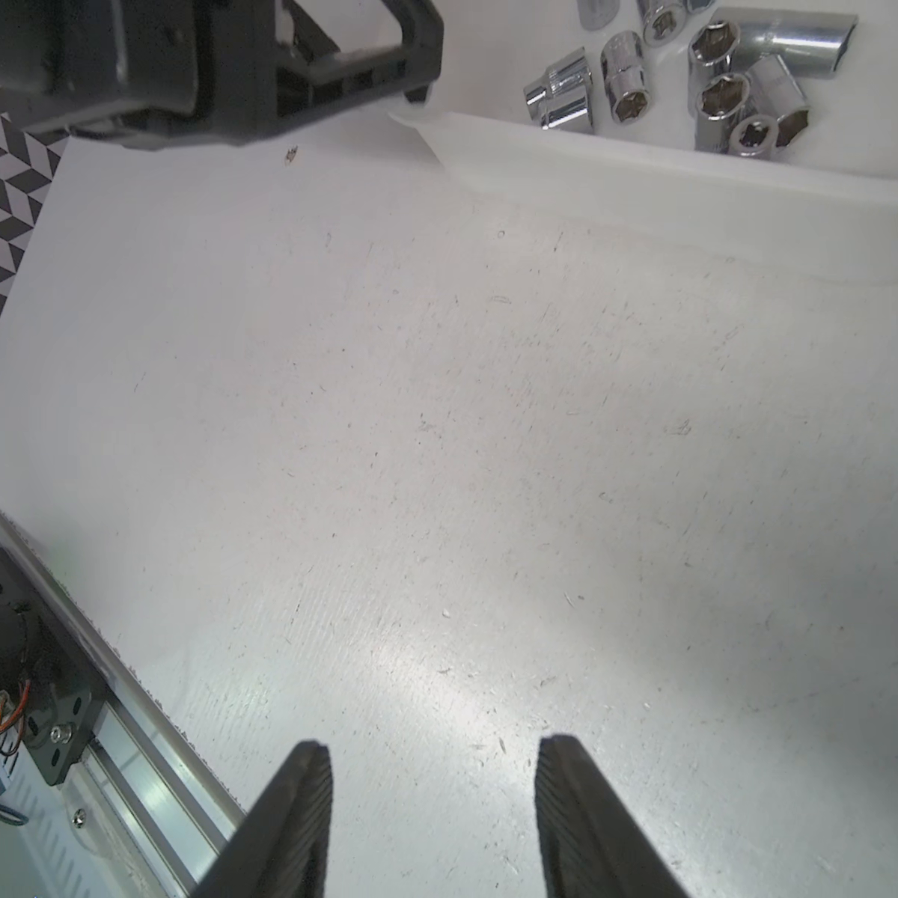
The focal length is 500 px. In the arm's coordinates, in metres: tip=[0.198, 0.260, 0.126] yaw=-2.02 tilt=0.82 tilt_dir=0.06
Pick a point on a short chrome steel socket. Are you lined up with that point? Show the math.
Short chrome steel socket: pixel (780, 101)
Spot straight below the gripper: (540, 670)
Error right in the picture ≈ 0.098 m
Error up in the picture ≈ 0.190 m
Picture right, in the arm's axes = (cos(yaw), sin(yaw)) = (cos(-2.02), sin(-2.02)) = (-0.434, -0.901)
Picture up, in the arm's axes = (-sin(yaw), cos(yaw)) = (0.901, -0.434)
Move = error right * picture right + error up * picture up = 0.098 * (-0.434, -0.901) + 0.190 * (0.901, -0.434) = (0.129, -0.171) m
New position = tip + move = (0.198, 0.260) + (0.129, -0.171) = (0.327, 0.089) m
Distance to move = sqrt(0.129^2 + (-0.171)^2) = 0.214 m
Lined up (within 0.02 m)? 0.214 >= 0.02, so no
